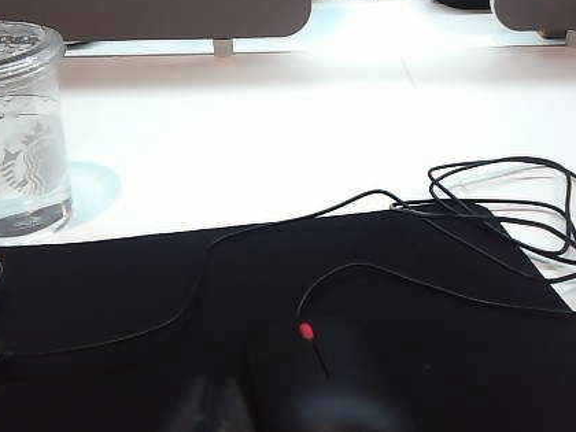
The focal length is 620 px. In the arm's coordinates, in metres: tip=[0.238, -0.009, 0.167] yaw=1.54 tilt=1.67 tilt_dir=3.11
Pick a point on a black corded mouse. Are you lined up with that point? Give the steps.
Black corded mouse: pixel (331, 414)
Spot straight below the gripper: below the image
Offset right in the image ≈ 0.025 m
Offset up in the image ≈ 0.106 m
Image right, in the arm's axes = (cos(yaw), sin(yaw)) = (cos(1.54), sin(1.54)) = (0.031, 1.000)
Image up, in the arm's axes = (-sin(yaw), cos(yaw)) = (-1.000, 0.031)
Move = offset right * image right + offset up * image up = 0.025 * (0.031, 1.000) + 0.106 * (-1.000, 0.031) = (-0.105, 0.028) m
Goal = tip + move = (0.238, -0.009) + (-0.105, 0.028) = (0.133, 0.019) m
Length of the move = sqrt((-0.105)^2 + 0.028^2) = 0.109 m
Lined up (within 0.02 m)? 0.109 >= 0.02, so no
